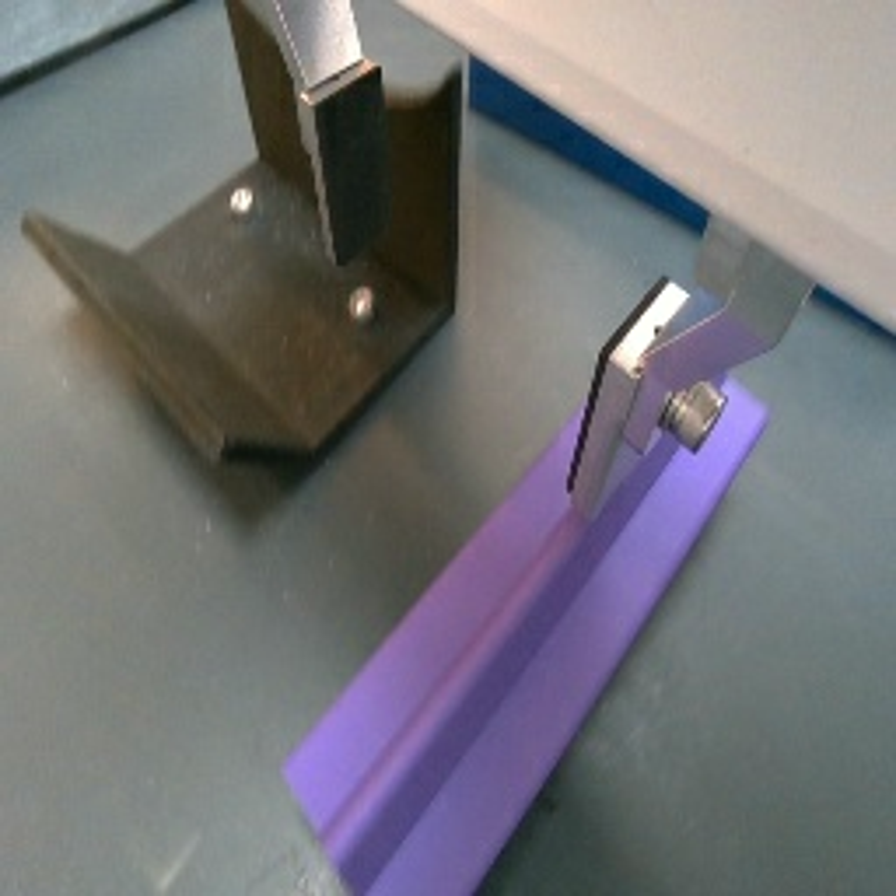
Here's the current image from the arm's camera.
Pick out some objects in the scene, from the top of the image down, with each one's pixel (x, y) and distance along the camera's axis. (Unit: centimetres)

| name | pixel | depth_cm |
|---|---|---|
| blue object | [491, 92] | 27.9 |
| black metal bracket | [236, 316] | 21.3 |
| purple plastic block | [425, 768] | 11.0 |

